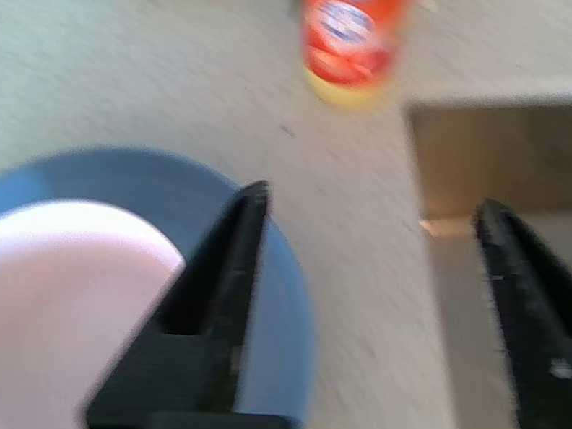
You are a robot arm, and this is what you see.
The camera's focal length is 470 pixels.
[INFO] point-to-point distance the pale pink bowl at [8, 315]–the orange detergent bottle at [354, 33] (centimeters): 20.5
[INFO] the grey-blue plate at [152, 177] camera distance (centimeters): 24.5
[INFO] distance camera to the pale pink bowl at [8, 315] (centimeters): 21.5
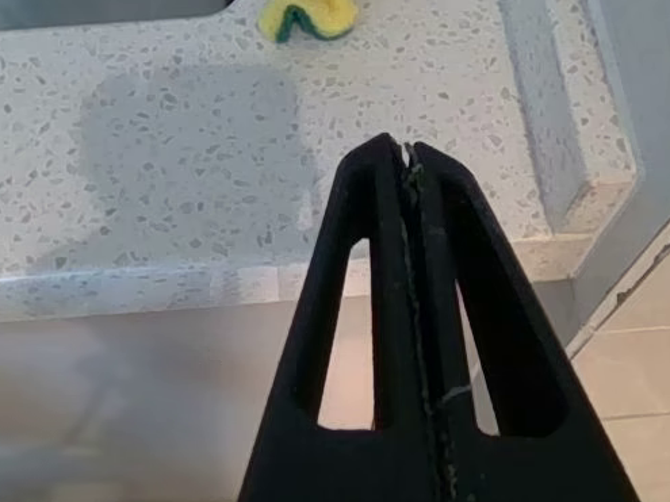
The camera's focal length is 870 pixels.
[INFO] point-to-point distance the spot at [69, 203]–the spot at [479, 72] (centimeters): 15.8
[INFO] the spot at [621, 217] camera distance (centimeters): 29.6
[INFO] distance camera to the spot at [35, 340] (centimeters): 37.2
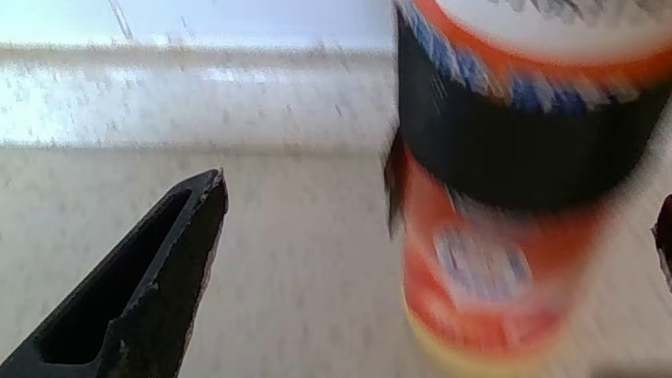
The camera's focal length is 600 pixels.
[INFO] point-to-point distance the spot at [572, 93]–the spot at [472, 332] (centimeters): 8.5
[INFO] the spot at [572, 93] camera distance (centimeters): 10.2
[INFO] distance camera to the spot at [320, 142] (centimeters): 25.4
